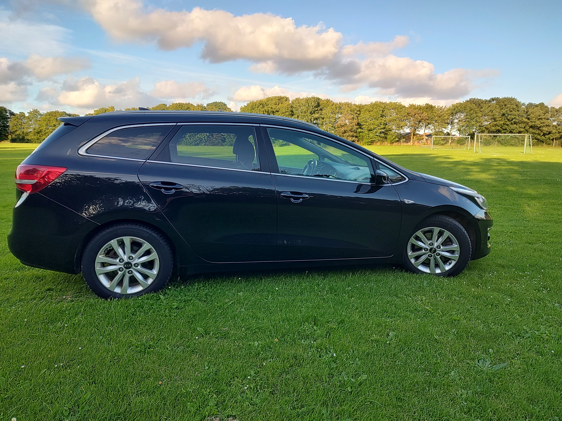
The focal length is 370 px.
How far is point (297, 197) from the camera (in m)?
2.921
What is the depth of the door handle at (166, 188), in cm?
270.7
